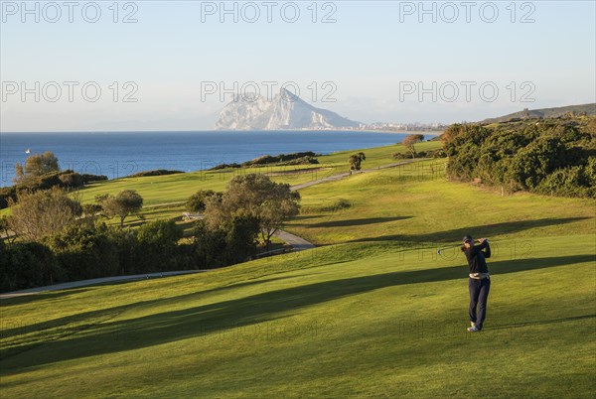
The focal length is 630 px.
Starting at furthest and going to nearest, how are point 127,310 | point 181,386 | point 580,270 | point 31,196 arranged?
point 31,196 > point 127,310 > point 580,270 > point 181,386

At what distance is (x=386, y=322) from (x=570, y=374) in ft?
21.6

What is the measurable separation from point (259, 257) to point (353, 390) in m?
44.3

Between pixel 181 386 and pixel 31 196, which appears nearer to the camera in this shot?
pixel 181 386

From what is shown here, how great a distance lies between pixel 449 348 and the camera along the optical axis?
1431 centimetres

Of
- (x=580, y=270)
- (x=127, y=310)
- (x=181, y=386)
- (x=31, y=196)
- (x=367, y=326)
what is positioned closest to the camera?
(x=181, y=386)

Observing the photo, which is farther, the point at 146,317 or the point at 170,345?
the point at 146,317

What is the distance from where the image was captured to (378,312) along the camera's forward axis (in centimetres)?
1952

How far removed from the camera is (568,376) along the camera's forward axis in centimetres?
1160

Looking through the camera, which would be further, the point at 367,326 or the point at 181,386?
the point at 367,326

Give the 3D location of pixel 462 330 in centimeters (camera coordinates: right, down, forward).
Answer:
(413, 328, 1592)

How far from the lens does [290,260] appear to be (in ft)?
139

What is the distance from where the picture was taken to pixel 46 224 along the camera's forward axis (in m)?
62.1

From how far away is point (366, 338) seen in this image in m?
16.2

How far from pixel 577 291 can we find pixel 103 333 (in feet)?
53.4

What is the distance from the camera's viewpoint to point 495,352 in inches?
535

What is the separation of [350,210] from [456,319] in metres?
61.0

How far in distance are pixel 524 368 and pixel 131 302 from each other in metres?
22.9

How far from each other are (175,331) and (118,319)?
5.77 metres

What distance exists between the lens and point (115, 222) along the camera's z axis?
260 ft

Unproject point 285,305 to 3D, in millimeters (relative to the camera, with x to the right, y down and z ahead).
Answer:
(-456, 3886, 23297)

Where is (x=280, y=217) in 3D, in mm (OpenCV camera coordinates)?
(-1662, 1757, 60625)

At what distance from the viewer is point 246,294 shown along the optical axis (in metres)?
27.9
